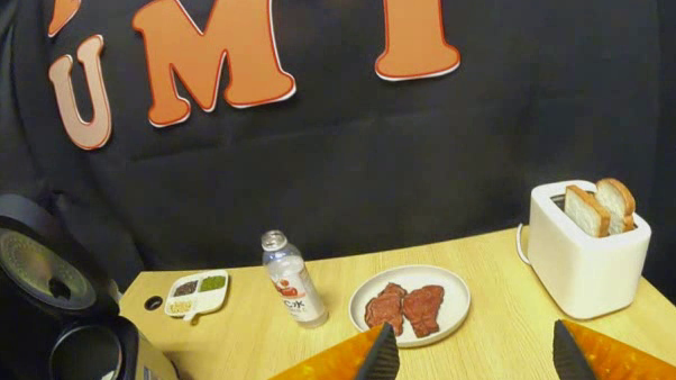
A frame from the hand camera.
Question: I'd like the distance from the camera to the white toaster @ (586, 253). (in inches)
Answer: It's 13.7 inches away.

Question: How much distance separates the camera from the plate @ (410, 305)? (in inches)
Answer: Estimated at 21.2 inches.

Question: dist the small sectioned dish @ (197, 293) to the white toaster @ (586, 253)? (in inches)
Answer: roughly 28.3 inches

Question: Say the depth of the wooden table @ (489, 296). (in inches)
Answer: The wooden table @ (489, 296) sits about 20.4 inches away.

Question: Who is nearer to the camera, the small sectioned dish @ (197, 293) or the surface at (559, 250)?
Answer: Pretty sure it's the surface at (559, 250).

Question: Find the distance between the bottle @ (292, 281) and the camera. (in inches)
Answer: Approximately 20.8 inches.

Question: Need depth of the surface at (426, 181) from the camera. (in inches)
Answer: I'd say 27.3 inches.

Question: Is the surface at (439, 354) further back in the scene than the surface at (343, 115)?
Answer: no

